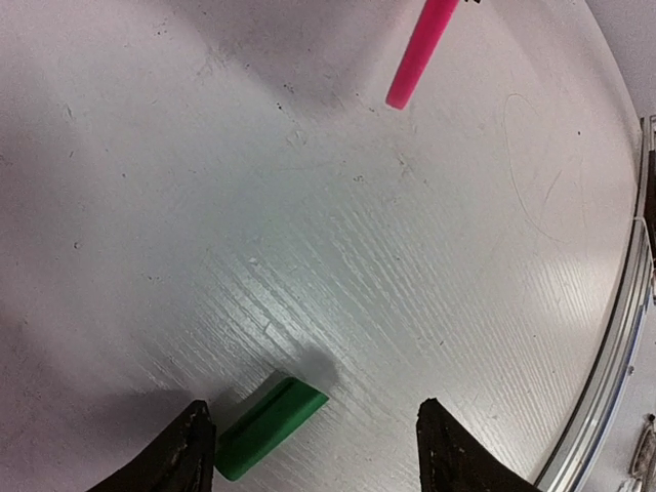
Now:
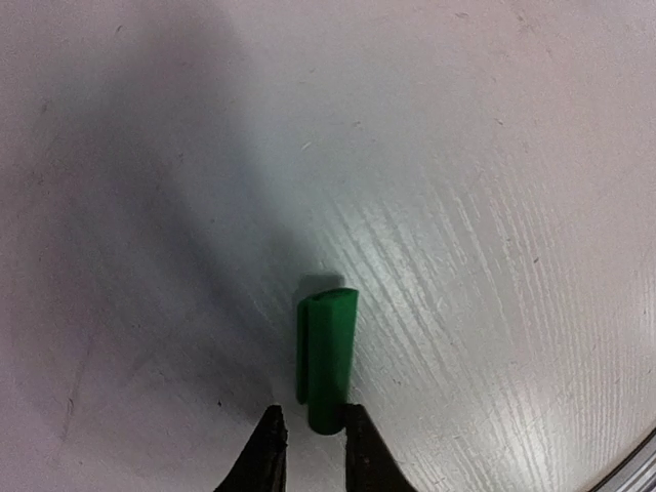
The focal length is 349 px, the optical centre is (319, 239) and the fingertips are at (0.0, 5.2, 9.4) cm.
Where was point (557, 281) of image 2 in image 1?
[461, 350]
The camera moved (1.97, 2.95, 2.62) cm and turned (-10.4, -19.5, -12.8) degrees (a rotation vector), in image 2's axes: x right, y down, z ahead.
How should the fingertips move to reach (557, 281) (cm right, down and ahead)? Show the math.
Same point in image 1: (461, 350)
Lens distortion: too large to triangulate
Estimated depth ≈ 9.8 cm
Right of the camera ≈ 8.0 cm
Down from the camera ≈ 1.4 cm
Offset = (right, down, depth) - fingertips = (8.0, 1.4, 9.8) - (0.0, 5.2, 9.4) = (8.0, -3.8, 0.4) cm
Between the fingers? no
